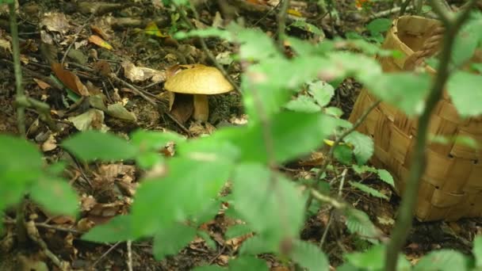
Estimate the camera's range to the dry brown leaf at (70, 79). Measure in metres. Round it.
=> about 1.01 metres
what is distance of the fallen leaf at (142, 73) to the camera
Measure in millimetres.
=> about 1132 millimetres
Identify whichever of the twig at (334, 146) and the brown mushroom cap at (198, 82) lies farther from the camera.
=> the brown mushroom cap
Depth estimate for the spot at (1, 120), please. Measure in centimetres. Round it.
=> about 90 centimetres
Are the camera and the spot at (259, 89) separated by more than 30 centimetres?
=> yes
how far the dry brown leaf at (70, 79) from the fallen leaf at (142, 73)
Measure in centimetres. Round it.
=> about 15 centimetres
